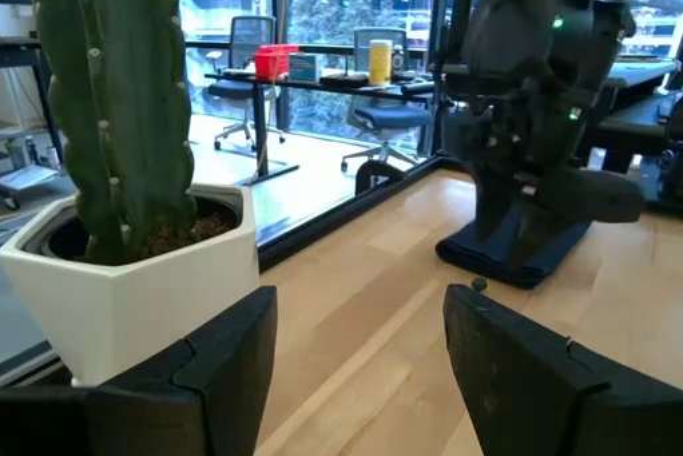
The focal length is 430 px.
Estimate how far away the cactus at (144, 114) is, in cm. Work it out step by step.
True size ≈ 6.3 cm
Endpoints: (63, 128), (190, 107)
Apparent size = sqrt((190 - 63)^2 + (128 - 107)^2) = 129 px
Distance from the camera = focal length * true size / apparent size = 430 * 6.3 / 129 = 21.0 cm
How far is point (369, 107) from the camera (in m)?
2.921
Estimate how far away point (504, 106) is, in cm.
33.0
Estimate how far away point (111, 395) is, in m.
0.039
